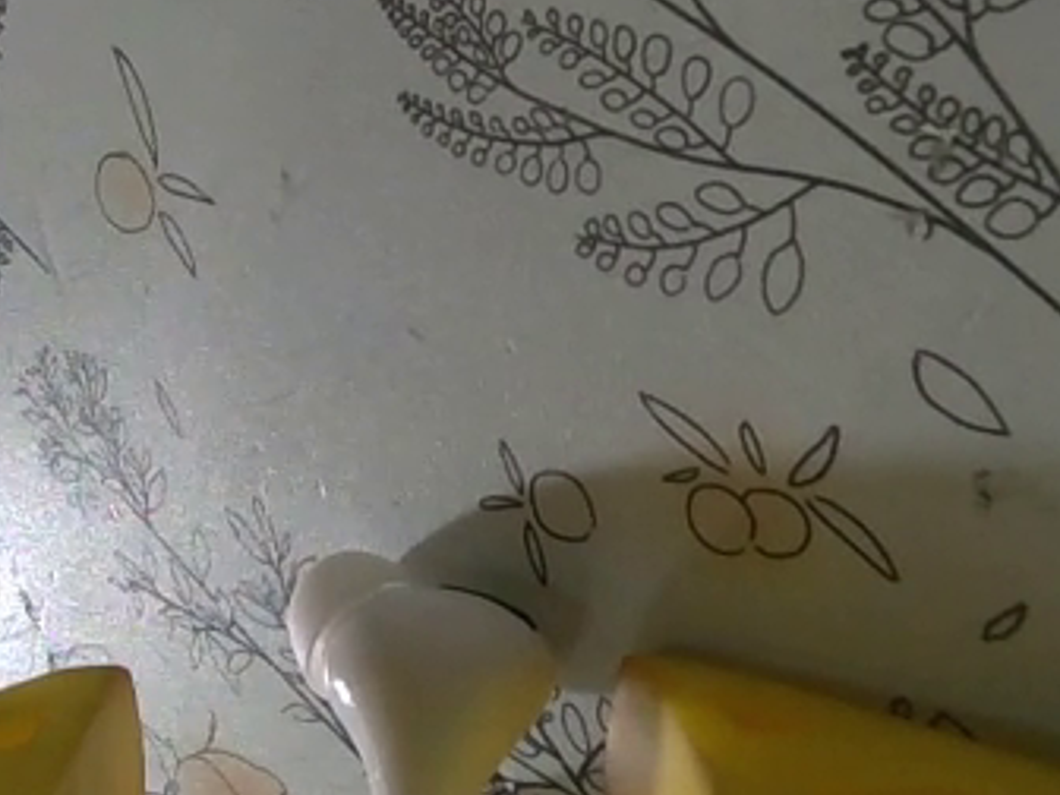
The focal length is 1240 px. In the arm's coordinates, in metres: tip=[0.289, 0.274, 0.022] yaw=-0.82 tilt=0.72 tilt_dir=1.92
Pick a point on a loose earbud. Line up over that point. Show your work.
Loose earbud: at (427, 670)
Spot straight below the gripper: (384, 720)
Gap right in the image: about 0.003 m
Gap up in the image: about 0.005 m
Image right, in the arm's axes = (cos(yaw), sin(yaw)) = (cos(-0.82), sin(-0.82)) = (0.682, -0.731)
Image up, in the arm's axes = (-sin(yaw), cos(yaw)) = (0.731, 0.682)
Move = gap right * image right + gap up * image up = 0.003 * (0.682, -0.731) + 0.005 * (0.731, 0.682) = (0.006, 0.001) m
Target = tip + move = (0.289, 0.274) + (0.006, 0.001) = (0.295, 0.275) m
Distance to move = sqrt(0.006^2 + 0.001^2) = 0.006 m
Lined up before the move (within 0.02 m)? 0.006 < 0.02, so yes
